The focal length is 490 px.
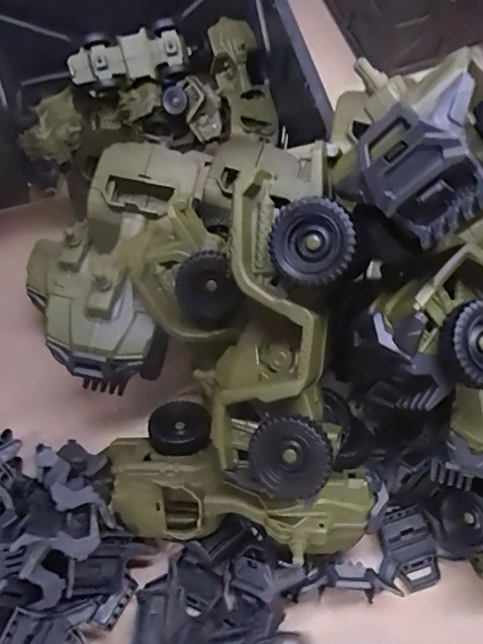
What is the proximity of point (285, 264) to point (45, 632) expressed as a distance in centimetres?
30.3

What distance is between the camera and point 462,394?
292 millimetres

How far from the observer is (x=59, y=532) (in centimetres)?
31.9

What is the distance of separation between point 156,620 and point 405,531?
0.20 metres

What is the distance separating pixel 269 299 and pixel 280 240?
0.03 m

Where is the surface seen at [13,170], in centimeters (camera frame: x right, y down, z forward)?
(-34.9, -23.1, 75.7)

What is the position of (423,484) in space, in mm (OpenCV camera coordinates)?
(145, 129, 394)

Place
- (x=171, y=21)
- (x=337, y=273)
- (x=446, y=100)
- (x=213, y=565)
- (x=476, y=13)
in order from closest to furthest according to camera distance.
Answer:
(x=446, y=100), (x=337, y=273), (x=213, y=565), (x=171, y=21), (x=476, y=13)

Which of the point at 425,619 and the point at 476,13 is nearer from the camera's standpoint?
the point at 425,619

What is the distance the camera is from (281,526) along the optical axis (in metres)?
0.32

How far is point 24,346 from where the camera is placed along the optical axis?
19.04 inches

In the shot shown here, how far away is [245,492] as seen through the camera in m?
0.34

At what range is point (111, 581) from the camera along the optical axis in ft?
1.19

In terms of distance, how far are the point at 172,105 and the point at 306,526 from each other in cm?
70.5

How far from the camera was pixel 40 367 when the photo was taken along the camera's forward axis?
0.48 metres

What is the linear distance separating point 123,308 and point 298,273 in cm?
14.4

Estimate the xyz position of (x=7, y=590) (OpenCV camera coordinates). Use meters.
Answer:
(-0.160, 0.183, 0.339)

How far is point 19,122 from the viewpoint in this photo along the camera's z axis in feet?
2.44

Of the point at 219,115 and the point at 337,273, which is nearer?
the point at 337,273

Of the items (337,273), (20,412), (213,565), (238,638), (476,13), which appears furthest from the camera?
(476,13)

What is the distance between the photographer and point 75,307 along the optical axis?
0.34m

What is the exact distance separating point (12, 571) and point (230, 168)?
0.36 m

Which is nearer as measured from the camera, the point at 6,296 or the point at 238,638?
the point at 238,638
